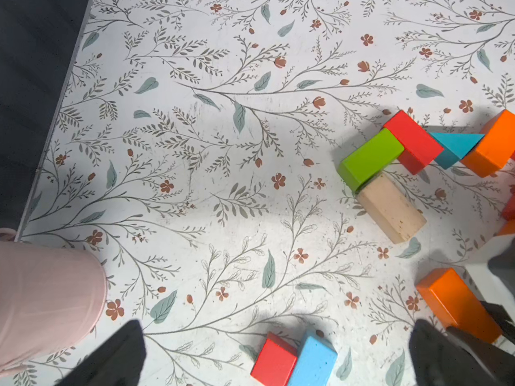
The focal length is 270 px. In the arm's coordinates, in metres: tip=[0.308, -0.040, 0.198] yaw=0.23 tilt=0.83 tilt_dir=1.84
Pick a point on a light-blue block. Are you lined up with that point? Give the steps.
Light-blue block: pixel (307, 378)
Where the gripper would land if lowered vertically: (283, 303)
Gap right in the picture ≈ 0.019 m
Gap up in the picture ≈ -0.052 m
Picture right, in the arm's axes = (cos(yaw), sin(yaw)) = (cos(0.23), sin(0.23)) = (0.974, 0.228)
Picture up, in the arm's axes = (-sin(yaw), cos(yaw)) = (-0.228, 0.974)
Move = gap right × picture right + gap up × picture up = 0.019 × (0.974, 0.228) + (-0.052) × (-0.228, 0.974) = (0.030, -0.046) m
New position = tip + move = (0.308, -0.040) + (0.030, -0.046) = (0.338, -0.086) m
Length of the move = √(0.030² + (-0.046)²) = 0.055 m
Lined up (within 0.02 m)? 0.055 ≥ 0.02, so no
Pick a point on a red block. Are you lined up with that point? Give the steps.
Red block: pixel (274, 363)
Where the gripper would land if lowered vertically: (283, 303)
Gap right in the picture ≈ -0.009 m
Gap up in the picture ≈ -0.042 m
Picture right, in the arm's axes = (cos(yaw), sin(yaw)) = (cos(0.23), sin(0.23)) = (0.974, 0.228)
Picture up, in the arm's axes = (-sin(yaw), cos(yaw)) = (-0.228, 0.974)
Move = gap right × picture right + gap up × picture up = -0.009 × (0.974, 0.228) + (-0.042) × (-0.228, 0.974) = (0.001, -0.043) m
New position = tip + move = (0.308, -0.040) + (0.001, -0.043) = (0.309, -0.083) m
Length of the move = √(0.001² + (-0.043)²) = 0.043 m
Lined up (within 0.02 m)? 0.043 ≥ 0.02, so no
